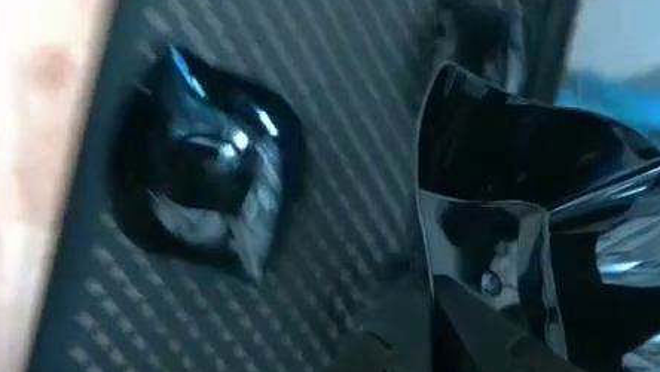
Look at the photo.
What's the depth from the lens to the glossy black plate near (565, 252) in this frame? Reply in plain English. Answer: In this image, the depth of the glossy black plate near (565, 252) is roughly 13.2 cm.
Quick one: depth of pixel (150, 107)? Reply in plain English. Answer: The depth of pixel (150, 107) is 23.7 cm.
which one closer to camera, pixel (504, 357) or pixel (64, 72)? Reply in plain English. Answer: Between pixel (64, 72) and pixel (504, 357), the nearer to the camera turns out to be pixel (504, 357).
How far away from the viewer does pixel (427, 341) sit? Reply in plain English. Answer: Judging by eye, pixel (427, 341) is 7.1 cm from the camera.
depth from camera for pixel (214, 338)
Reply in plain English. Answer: From the lens, pixel (214, 338) is about 25.2 cm away.
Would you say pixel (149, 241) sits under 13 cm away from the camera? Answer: nope
